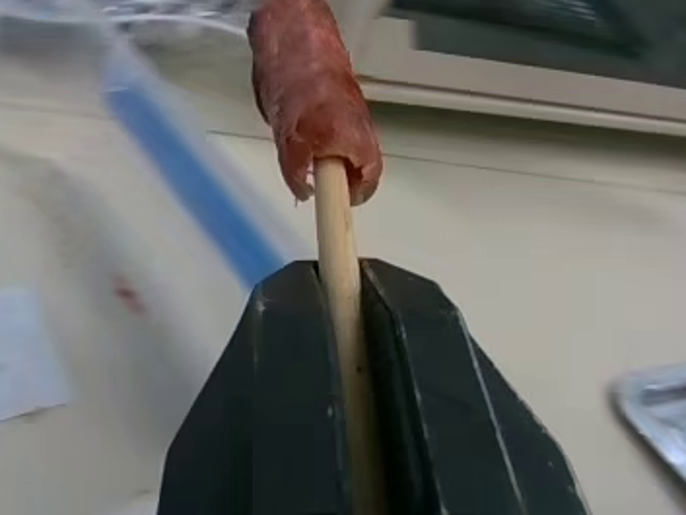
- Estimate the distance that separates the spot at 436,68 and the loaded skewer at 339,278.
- 32.7 cm
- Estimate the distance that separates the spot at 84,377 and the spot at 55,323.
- 2.4 cm
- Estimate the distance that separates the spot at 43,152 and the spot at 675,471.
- 28.2 cm
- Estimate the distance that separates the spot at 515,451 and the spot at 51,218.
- 25.4 cm
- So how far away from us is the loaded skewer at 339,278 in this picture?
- 9.0 cm
